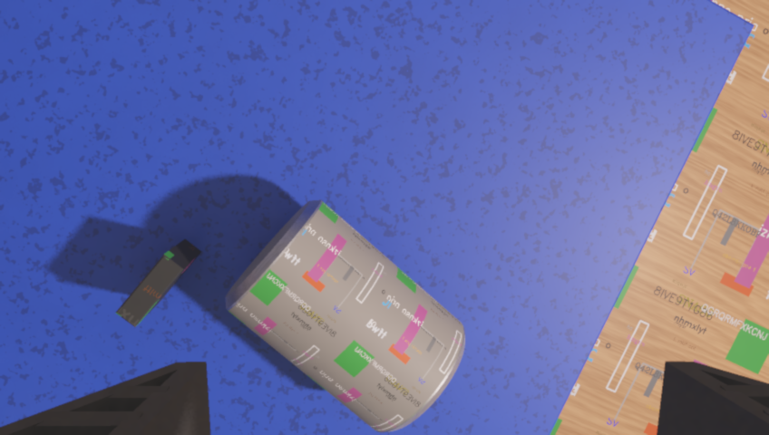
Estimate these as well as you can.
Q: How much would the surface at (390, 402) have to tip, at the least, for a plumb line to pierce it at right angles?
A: 22°
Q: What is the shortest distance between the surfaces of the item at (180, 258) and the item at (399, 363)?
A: 2.5 cm
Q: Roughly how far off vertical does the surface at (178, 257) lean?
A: 0°
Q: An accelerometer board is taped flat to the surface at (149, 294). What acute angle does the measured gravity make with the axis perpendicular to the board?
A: 0°
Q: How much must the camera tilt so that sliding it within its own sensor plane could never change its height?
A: 9°
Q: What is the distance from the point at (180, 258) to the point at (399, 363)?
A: 12.2 cm
